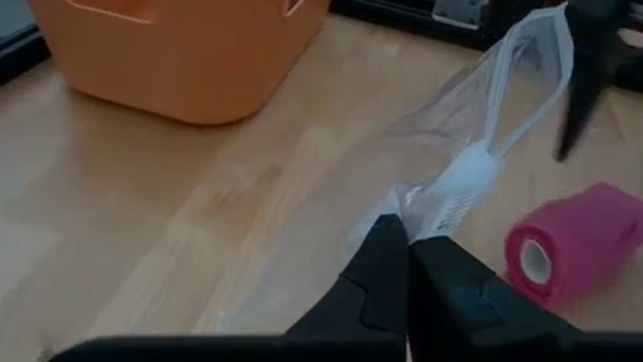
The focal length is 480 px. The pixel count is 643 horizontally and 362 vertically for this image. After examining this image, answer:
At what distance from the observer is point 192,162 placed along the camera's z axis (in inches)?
12.45

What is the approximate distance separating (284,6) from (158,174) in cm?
13.2

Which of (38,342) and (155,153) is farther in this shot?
(155,153)

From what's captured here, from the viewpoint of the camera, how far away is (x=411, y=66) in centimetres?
44.5

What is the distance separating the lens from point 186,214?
0.933ft

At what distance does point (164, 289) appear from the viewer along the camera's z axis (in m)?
0.25

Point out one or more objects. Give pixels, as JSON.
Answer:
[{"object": "clear crinkly plastic bag", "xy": [496, 108]}]

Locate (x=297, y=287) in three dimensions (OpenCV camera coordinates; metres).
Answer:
(-0.012, 0.056, 0.256)

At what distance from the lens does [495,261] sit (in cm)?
28.3

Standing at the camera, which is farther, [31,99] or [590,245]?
[31,99]

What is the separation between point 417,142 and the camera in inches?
14.20

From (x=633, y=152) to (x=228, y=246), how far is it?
1.128 ft

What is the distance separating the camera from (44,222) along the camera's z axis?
27.0 centimetres

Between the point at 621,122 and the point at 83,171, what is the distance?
0.44 m

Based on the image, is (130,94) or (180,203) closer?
(180,203)

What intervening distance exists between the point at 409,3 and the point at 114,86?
33.5 cm

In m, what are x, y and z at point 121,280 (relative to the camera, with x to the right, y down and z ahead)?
(-0.099, 0.049, 0.249)

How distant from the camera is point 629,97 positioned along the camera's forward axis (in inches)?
17.97
